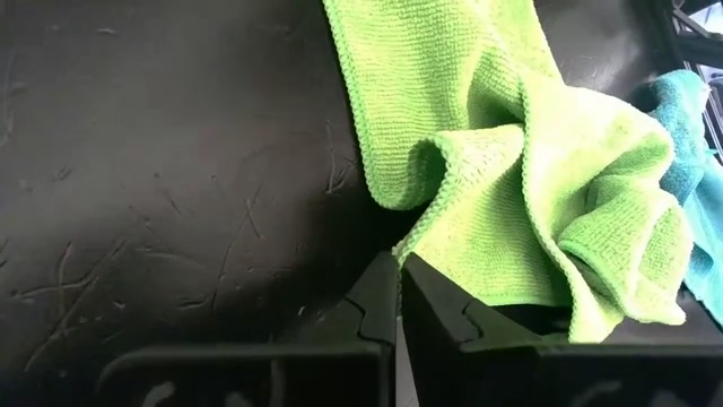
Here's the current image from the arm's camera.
Could you check which is nearer to the camera, pixel (377, 25) or pixel (180, 258)?
Options: pixel (180, 258) | pixel (377, 25)
pixel (180, 258)
Compute the depth of pixel (125, 133) in camera coordinates.
Options: 15.8 cm | 9.2 cm
9.2 cm
If you measured straight from pixel (180, 258) to pixel (538, 183) with a ruler, what would you get?
Options: 7.2 cm | 13.6 cm
13.6 cm
what's the gap in depth from pixel (111, 279) to pixel (264, 86)
Options: 0.4 cm | 0.8 cm | 1.6 cm | 3.1 cm
3.1 cm
Not the pixel distance, the real one: how far is pixel (111, 279) from pixel (264, 86)?
Options: 3.6 cm | 13.5 cm | 26.3 cm | 7.0 cm
7.0 cm
What distance separates pixel (538, 183) from the camera?
Options: 23.3 cm | 10.0 cm | 6.6 cm | 15.3 cm
15.3 cm
